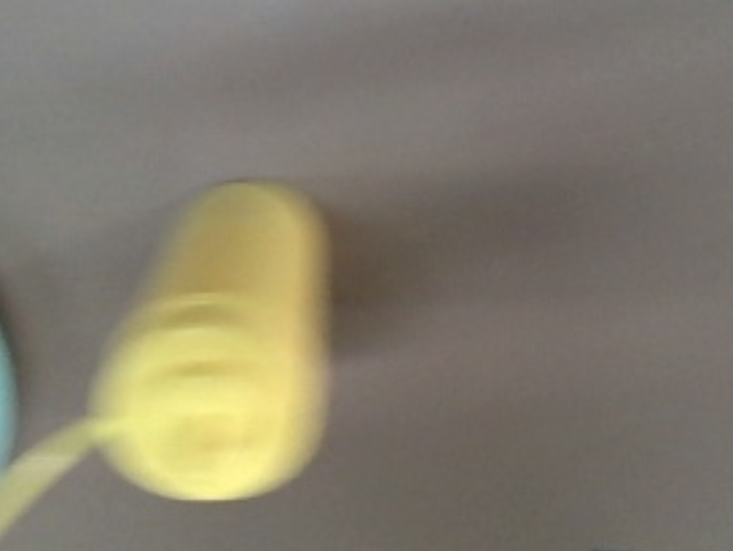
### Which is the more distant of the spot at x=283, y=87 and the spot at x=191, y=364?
The spot at x=283, y=87.

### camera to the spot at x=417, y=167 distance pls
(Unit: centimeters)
46.7cm.

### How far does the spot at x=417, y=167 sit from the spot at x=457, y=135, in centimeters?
2.3cm.

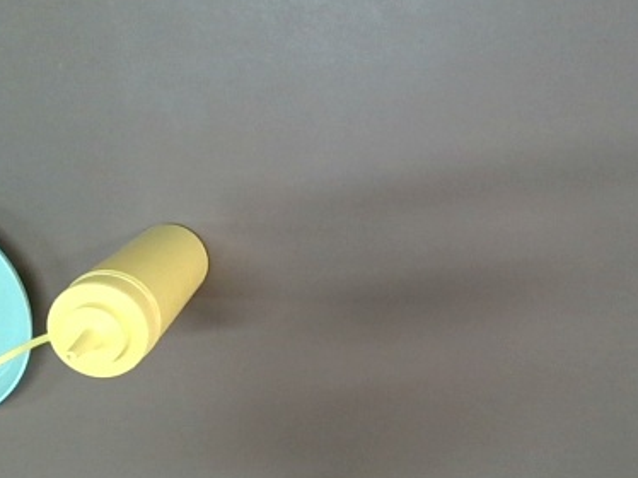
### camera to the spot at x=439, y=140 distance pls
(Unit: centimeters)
51.4cm.

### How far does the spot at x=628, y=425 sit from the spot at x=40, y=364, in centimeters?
52.4cm.

